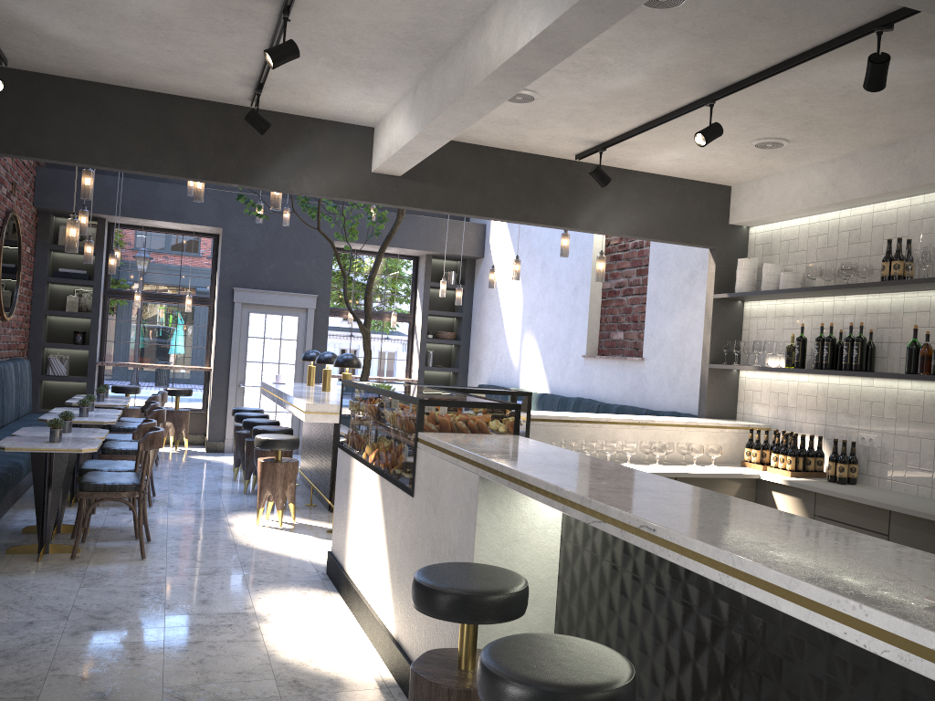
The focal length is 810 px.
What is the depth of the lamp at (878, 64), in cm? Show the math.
Endpoints: (882, 29), (870, 92)
Actual span ≈ 26.1 cm
Span in pixels = √((882 − 870)² + (92 − 29)²) = 64 px
Depth = focal length × actual span ÷ span in pixels = 810 × 26.1 ÷ 64 = 330.3 cm
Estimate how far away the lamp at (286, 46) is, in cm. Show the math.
Endpoints: (285, 19), (299, 56)
Actual span ≈ 17.5 cm
Span in pixels = √((299 − 285)² + (56 − 19)²) = 40 px
Depth = focal length × actual span ÷ span in pixels = 810 × 17.5 ÷ 40 = 354.4 cm
